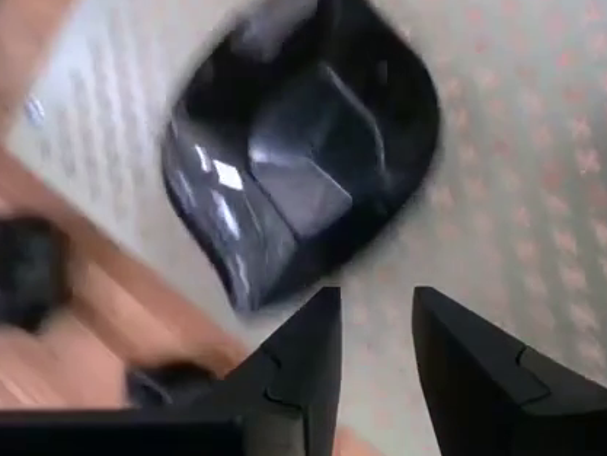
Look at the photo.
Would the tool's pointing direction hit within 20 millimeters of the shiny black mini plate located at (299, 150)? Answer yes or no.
no
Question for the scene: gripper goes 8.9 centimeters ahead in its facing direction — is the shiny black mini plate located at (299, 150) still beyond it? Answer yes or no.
no
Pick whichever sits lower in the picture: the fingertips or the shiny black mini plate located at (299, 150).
the fingertips
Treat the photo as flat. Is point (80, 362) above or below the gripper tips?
below
